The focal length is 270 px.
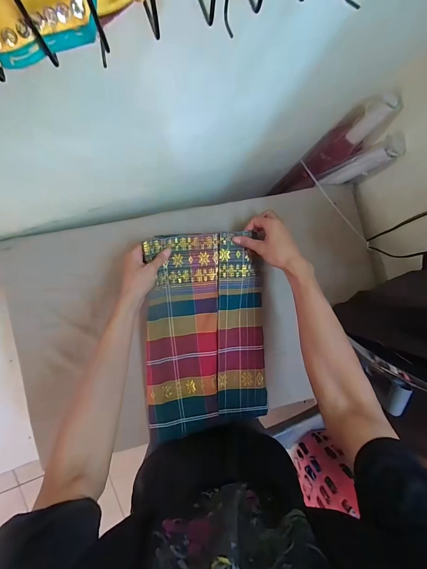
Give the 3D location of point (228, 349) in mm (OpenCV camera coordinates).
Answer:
(33, 139, 571)

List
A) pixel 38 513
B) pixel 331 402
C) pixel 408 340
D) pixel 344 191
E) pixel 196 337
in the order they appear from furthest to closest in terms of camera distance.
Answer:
1. pixel 344 191
2. pixel 196 337
3. pixel 408 340
4. pixel 331 402
5. pixel 38 513

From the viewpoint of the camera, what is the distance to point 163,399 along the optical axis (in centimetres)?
55.7

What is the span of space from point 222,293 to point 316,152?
0.405 m

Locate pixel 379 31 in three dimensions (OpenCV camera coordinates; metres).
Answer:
(0.239, -0.364, 0.382)

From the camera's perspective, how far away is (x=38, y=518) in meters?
0.246

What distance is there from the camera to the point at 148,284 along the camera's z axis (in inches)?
18.94

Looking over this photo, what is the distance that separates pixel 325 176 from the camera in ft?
2.075

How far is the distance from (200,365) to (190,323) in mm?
92

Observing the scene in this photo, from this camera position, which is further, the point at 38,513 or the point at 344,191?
the point at 344,191

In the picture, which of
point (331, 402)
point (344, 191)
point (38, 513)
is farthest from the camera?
point (344, 191)

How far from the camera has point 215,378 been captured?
0.571m

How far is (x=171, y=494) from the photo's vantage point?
450 mm

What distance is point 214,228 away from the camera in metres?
0.648

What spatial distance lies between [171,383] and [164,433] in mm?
103

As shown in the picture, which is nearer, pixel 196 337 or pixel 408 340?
pixel 408 340

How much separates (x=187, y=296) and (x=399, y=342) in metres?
0.401

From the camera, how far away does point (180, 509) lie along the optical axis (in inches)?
17.27

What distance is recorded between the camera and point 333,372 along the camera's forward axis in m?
0.387

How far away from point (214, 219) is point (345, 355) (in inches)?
16.20

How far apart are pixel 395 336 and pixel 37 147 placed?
2.141 feet

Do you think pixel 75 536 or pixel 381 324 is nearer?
pixel 75 536

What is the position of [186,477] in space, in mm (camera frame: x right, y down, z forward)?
(-47, 344, 474)
